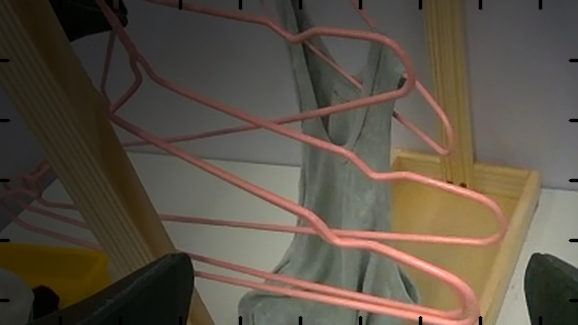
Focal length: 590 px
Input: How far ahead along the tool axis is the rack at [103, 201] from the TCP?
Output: 11.5 centimetres
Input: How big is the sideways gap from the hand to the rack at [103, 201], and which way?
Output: left 13.5 centimetres
